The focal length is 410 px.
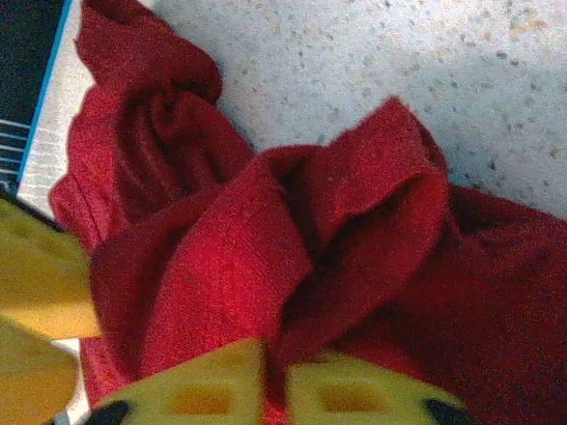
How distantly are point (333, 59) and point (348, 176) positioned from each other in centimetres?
8.2

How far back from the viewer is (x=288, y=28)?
177mm

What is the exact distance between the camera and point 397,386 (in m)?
0.068

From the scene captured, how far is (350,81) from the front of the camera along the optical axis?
151 mm

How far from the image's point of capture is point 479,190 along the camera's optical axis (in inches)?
4.58

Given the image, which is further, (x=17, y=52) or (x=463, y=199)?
(x=17, y=52)

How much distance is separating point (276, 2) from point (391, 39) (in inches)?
2.77

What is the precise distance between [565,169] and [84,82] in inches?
14.65

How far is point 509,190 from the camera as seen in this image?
0.111 m

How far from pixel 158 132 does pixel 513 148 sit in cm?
15.0

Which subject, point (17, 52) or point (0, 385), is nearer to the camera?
point (0, 385)

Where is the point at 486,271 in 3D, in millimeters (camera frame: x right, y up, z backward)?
(47, -14, -96)

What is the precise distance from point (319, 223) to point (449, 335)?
0.135 ft

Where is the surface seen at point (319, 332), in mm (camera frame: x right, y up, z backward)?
(7, -24, -81)

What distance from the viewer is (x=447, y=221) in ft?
0.332

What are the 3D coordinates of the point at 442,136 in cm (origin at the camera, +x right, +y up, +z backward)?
(4.8, 2.3, -12.6)

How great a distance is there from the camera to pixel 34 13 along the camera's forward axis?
0.450 metres

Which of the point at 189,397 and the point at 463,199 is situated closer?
the point at 189,397

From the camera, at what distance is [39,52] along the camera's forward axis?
0.476 m

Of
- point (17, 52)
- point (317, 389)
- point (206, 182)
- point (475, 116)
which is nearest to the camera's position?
point (317, 389)

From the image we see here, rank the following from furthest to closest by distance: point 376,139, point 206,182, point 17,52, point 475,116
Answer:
1. point 17,52
2. point 206,182
3. point 475,116
4. point 376,139

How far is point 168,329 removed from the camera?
0.104 metres

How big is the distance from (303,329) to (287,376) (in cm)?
1.2
